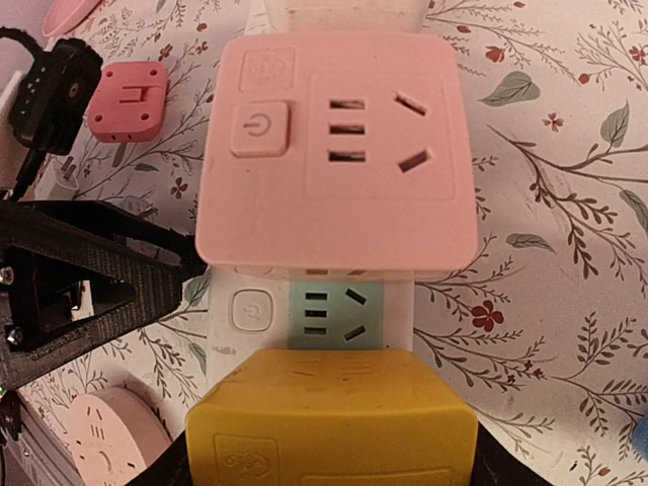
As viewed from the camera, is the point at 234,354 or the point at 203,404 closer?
the point at 203,404

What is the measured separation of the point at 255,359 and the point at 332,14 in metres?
0.114

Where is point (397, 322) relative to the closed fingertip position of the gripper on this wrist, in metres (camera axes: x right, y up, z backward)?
(0.024, 0.023, -0.026)

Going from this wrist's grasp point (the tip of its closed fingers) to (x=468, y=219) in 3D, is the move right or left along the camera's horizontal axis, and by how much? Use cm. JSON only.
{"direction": "right", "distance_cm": 2.7}

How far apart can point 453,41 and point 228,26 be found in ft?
0.539

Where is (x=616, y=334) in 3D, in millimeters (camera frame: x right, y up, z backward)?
(136, -44, -118)

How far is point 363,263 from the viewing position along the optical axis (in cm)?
6.6

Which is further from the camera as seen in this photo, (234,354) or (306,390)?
(234,354)

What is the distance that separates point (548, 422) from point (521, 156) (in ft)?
0.419

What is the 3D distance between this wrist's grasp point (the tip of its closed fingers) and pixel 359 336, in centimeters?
3.3

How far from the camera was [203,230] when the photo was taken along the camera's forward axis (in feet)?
0.226

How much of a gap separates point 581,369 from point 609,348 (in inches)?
0.67

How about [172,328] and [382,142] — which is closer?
[382,142]

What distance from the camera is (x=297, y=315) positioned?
12.0 centimetres

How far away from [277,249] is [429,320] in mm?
106

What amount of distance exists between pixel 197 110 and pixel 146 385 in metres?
0.190

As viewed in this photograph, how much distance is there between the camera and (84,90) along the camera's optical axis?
5.07 inches

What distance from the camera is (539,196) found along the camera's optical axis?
14.0cm

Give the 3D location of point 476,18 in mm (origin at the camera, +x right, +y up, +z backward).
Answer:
(88, 130, -160)

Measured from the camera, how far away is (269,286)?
122mm

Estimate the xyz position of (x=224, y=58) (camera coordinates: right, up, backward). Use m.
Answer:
(-0.026, 0.046, -0.076)

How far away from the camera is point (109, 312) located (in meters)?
0.100

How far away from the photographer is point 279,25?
4.09 inches

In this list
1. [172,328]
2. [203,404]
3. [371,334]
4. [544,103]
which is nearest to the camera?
[203,404]

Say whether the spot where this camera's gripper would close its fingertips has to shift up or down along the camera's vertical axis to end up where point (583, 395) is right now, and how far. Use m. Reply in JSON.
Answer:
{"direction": "down", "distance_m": 0.020}

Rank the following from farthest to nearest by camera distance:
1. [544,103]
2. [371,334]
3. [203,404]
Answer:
[544,103]
[371,334]
[203,404]

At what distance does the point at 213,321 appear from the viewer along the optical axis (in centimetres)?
12.5
